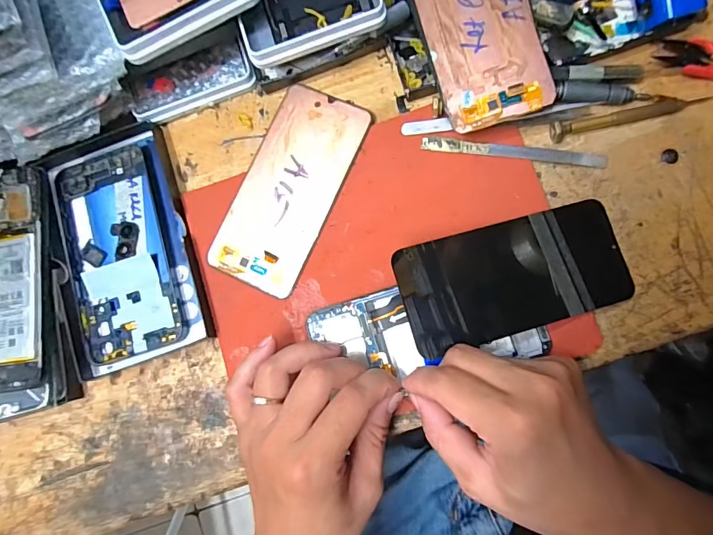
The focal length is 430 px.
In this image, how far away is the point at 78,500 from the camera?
1.042 ft

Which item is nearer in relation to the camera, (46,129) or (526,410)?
(526,410)

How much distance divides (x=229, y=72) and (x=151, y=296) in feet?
0.58

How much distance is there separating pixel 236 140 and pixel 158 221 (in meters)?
0.09

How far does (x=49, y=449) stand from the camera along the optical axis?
0.33 metres

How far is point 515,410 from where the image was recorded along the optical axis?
205 mm

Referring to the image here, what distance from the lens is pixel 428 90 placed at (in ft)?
1.02

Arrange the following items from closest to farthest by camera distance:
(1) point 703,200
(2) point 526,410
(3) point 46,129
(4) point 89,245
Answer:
(2) point 526,410, (1) point 703,200, (3) point 46,129, (4) point 89,245

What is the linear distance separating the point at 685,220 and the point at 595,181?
0.06 metres

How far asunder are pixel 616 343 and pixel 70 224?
0.41m

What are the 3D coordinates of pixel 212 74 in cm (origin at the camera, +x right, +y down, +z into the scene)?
(-10.8, -14.6, 32.8)

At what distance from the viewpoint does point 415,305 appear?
103.9cm

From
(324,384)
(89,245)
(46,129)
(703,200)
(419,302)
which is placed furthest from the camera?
(419,302)

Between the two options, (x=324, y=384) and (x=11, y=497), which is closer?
(x=324, y=384)

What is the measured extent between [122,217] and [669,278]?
397mm

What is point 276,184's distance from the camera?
1.047 feet

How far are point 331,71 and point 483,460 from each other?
0.29 metres

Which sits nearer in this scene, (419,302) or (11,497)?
(11,497)

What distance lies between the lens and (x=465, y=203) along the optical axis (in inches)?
11.70

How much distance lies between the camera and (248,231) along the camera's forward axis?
318 millimetres

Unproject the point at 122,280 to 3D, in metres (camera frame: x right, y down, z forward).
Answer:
(-0.177, 0.010, 0.333)

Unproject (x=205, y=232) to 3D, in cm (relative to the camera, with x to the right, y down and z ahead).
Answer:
(-11.3, -2.6, 32.6)

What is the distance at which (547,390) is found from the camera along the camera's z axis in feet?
0.70
